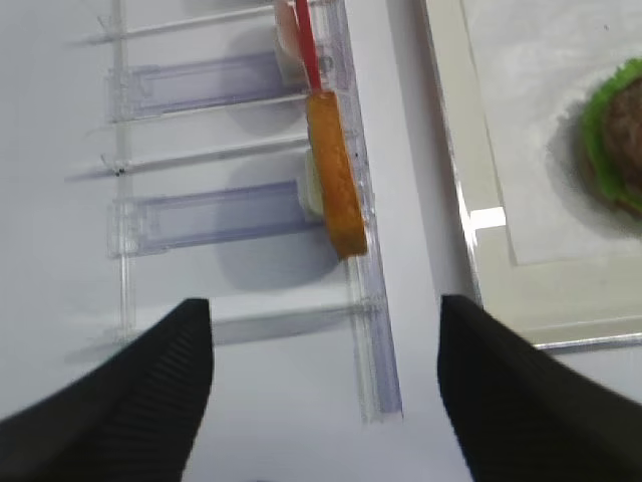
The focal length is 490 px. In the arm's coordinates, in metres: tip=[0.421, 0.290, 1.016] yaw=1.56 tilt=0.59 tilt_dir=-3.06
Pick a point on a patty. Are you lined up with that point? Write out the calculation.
Patty: at (623, 115)
Going straight down, the gripper lands at: (340, 326)
Error right in the picture: about 0.169 m
Error up in the picture: about 0.121 m
Picture right, in the arm's axes = (cos(yaw), sin(yaw)) = (cos(1.56), sin(1.56)) = (0.011, 1.000)
Picture up, in the arm's axes = (-sin(yaw), cos(yaw)) = (-1.000, 0.011)
Move = error right * picture right + error up * picture up = 0.169 * (0.011, 1.000) + 0.121 * (-1.000, 0.011) = (-0.119, 0.170) m
Target = tip + move = (0.421, 0.290) + (-0.119, 0.170) = (0.302, 0.460) m
Length of the move = sqrt((-0.119)^2 + 0.170^2) = 0.208 m
Lined up (within 0.02 m)? 0.208 >= 0.02, so no
